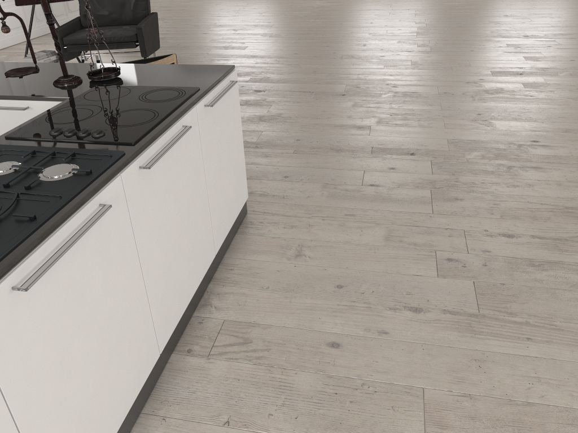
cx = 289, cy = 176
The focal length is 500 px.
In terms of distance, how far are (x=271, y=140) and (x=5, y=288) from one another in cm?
292

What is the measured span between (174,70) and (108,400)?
62.1 inches

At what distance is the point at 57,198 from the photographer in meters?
1.36

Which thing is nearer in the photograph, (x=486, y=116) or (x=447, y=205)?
(x=447, y=205)

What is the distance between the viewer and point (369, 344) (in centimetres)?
201

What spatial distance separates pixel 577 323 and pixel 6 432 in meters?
2.06

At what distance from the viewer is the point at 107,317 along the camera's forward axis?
150cm

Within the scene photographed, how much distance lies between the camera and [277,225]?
9.28ft

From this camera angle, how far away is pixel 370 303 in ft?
7.32

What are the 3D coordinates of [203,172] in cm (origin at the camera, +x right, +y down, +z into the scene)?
(-38, -2, 220)

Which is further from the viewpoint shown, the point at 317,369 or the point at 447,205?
the point at 447,205

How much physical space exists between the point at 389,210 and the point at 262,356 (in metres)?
1.28

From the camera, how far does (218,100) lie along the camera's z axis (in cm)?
223

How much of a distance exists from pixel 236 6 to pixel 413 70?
5829 mm

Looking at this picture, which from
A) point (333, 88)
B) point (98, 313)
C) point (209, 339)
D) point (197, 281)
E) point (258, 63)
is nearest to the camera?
point (98, 313)

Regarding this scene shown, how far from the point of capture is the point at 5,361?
1104 mm

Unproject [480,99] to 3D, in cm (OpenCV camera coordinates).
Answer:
(175, -71, 458)

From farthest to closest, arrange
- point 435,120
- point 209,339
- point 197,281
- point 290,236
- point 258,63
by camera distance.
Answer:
point 258,63, point 435,120, point 290,236, point 197,281, point 209,339

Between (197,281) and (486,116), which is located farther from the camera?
(486,116)

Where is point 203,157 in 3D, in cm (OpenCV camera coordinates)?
(-38, -9, 219)

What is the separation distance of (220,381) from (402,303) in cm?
86

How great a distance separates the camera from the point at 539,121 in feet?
13.3

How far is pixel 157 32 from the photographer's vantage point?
613 centimetres
